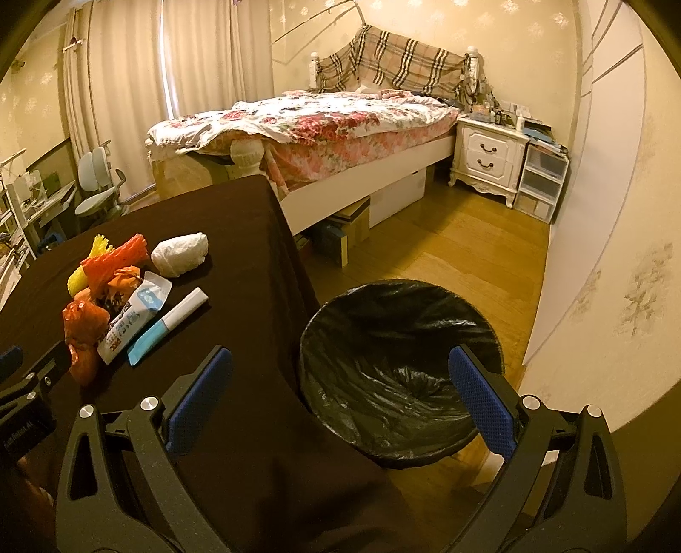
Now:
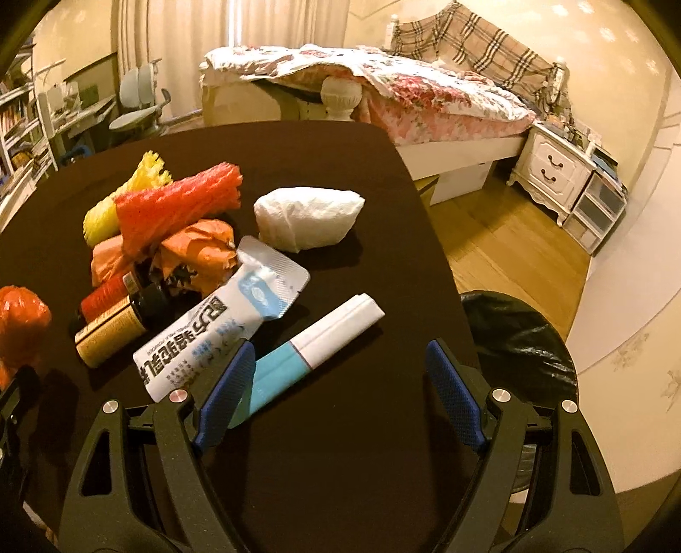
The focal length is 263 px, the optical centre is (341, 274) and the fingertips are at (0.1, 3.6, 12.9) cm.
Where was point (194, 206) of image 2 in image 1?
[122, 262]
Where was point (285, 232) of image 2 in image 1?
[166, 265]
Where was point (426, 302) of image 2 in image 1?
[238, 285]
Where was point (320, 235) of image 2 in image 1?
[184, 263]
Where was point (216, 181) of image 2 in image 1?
[131, 245]
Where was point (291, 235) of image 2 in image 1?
[169, 266]
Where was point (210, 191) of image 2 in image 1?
[128, 251]
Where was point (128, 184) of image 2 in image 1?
[89, 256]
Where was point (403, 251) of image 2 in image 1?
[235, 259]
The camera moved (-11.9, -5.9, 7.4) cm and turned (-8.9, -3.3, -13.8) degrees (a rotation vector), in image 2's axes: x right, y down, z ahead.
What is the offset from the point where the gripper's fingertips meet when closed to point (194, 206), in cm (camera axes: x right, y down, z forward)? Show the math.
Match in image 1: (122, 262)
Lens distortion: too large to triangulate
Depth ≈ 13.5 cm
Right of the camera ≈ -8.8 cm
Down from the camera ≈ -4.0 cm
Offset = (right, down, depth) - fingertips = (-8.8, -4.0, 13.5) - (0.1, 3.6, 12.9) = (-8.9, -7.6, 0.6) cm
Is that point where the fingertips would close? no
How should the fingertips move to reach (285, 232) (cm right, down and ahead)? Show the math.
Match in image 1: (166, 265)
Lens distortion: too large to triangulate
Depth ≈ 15.0 cm
Right of the camera = (x - centre x) · depth / focal length = (285 - 341) · 15.0 / 263 = -3.2 cm
Down from the camera = (y - centre y) · depth / focal length = (232 - 274) · 15.0 / 263 = -2.4 cm
Offset = (right, down, depth) - fingertips = (-3.2, -2.4, 15.0) - (0.1, 3.6, 12.9) = (-3.3, -6.0, 2.1) cm
Is that point where the fingertips would close? no
